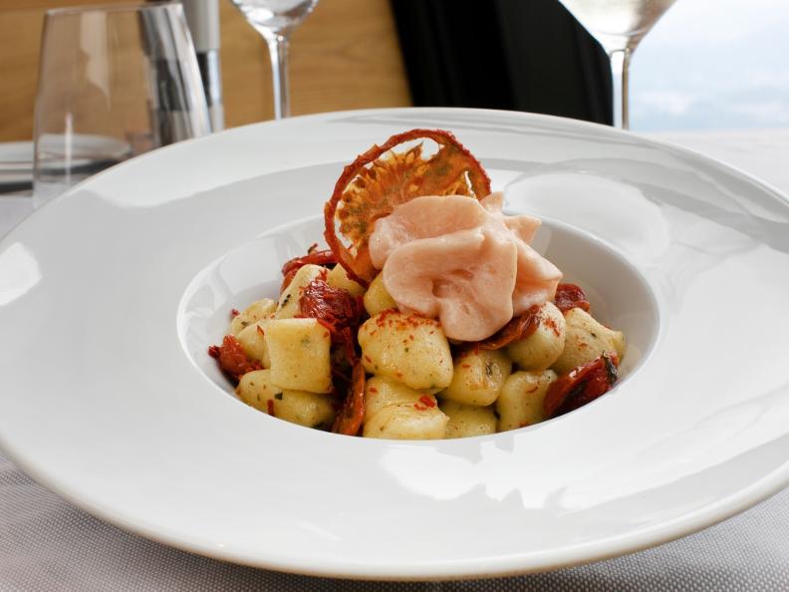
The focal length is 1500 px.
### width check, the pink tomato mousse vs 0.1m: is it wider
no

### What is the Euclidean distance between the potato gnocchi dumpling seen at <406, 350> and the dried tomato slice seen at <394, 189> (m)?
0.059

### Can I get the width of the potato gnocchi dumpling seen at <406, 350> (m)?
0.018

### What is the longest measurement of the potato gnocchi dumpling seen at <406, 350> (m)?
0.027

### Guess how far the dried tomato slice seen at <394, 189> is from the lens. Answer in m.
0.432

